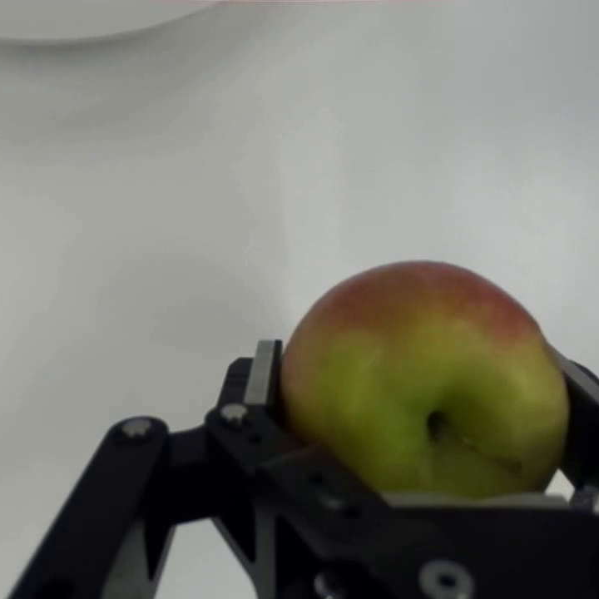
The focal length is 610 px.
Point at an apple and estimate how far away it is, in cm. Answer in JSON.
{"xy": [420, 375], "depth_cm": 12.6}
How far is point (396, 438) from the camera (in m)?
0.125
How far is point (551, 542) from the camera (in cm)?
9.3
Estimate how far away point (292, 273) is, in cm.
22.7
